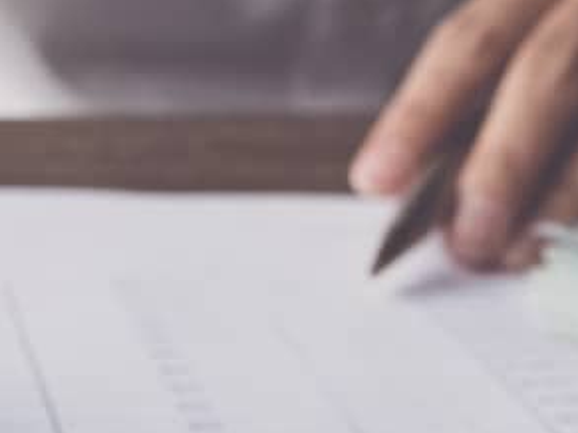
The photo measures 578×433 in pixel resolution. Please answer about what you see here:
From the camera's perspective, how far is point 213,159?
23.8 inches

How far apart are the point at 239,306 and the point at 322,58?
467mm

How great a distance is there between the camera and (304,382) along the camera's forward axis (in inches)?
15.4

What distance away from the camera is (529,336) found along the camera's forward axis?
17.4 inches

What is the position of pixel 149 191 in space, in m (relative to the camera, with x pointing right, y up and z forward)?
(-0.05, 0.01, 0.55)

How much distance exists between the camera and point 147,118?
654mm

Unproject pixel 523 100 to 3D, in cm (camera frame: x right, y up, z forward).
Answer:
(8, 4, 54)

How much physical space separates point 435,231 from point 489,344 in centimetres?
11

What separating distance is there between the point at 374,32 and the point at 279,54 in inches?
2.2

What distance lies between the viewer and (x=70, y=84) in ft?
2.94

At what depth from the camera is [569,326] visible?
44 cm

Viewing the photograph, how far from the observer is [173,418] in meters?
0.36

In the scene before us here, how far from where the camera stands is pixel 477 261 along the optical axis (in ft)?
1.67

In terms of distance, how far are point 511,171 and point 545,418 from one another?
161mm

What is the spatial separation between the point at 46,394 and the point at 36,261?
0.11 m

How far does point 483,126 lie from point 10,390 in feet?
0.81

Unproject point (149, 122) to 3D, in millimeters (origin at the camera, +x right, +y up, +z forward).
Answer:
(-56, 38, 644)

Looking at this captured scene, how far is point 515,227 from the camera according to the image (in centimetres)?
52
